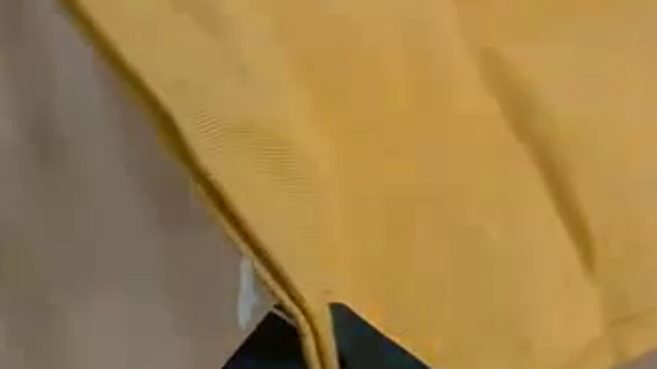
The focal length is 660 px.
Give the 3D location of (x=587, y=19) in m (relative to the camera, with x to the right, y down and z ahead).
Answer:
(0.088, -0.056, 0.239)

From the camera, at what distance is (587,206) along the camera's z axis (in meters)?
0.22

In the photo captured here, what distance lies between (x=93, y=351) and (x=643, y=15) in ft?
0.81

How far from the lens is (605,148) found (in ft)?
0.74

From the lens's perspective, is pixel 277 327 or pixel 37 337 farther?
pixel 37 337

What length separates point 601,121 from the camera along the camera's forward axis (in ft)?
0.75

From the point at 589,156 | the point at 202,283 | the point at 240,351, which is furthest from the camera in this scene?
the point at 202,283

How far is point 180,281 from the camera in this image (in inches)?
10.66

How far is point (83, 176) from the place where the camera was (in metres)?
0.28

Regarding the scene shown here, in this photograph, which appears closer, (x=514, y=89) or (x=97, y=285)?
(x=514, y=89)

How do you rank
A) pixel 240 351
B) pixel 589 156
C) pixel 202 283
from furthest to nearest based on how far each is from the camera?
pixel 202 283 → pixel 589 156 → pixel 240 351

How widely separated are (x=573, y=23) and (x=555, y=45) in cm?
1.1

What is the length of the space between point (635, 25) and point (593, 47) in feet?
0.06

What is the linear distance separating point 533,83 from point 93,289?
192 mm

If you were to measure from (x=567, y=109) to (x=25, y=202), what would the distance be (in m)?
0.22

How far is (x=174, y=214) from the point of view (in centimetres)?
27.5

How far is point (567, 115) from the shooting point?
0.743ft

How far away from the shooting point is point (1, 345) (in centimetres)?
27.5

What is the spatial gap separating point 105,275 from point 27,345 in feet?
0.16

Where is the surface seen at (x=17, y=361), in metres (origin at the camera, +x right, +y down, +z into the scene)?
(-0.138, 0.078, 0.273)

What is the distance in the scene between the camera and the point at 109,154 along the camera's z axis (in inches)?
11.10

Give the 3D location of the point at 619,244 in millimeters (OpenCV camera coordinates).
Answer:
(92, 20, 220)

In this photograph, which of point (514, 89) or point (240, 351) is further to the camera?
point (514, 89)
